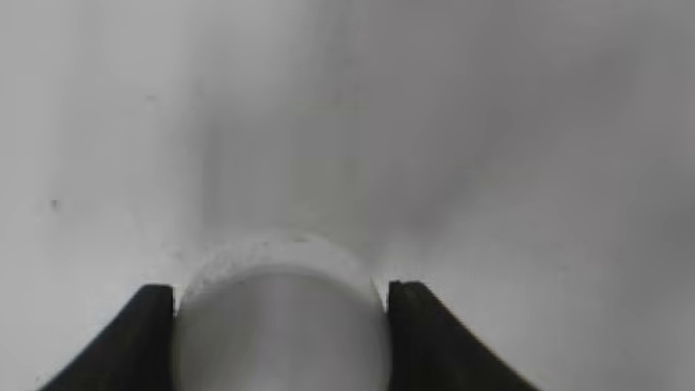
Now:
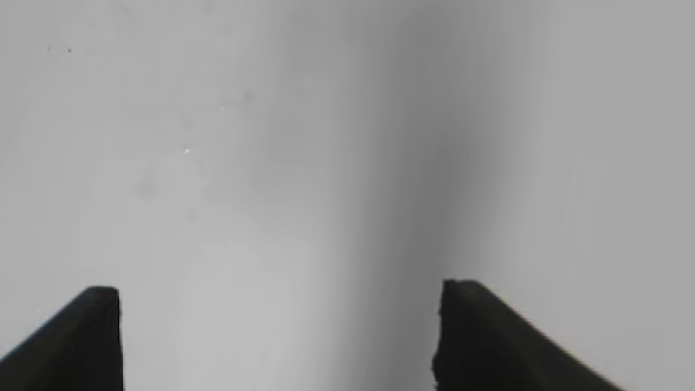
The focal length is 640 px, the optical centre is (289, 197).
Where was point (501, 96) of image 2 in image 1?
out of view
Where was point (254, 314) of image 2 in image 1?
out of view
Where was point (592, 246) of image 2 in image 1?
out of view
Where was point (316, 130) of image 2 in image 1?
out of view
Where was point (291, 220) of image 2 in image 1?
out of view
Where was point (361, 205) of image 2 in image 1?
out of view
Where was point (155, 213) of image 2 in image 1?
out of view
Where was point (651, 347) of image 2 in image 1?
out of view
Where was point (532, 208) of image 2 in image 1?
out of view
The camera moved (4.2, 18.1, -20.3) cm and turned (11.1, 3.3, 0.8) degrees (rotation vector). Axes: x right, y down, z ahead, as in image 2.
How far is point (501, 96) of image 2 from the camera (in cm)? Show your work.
Match in image 1: out of view, so can't triangulate
Depth by eye ≈ 34.7 cm
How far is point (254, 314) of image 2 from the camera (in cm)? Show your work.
Match in image 1: out of view, so can't triangulate
Depth by eye ≈ 36.5 cm
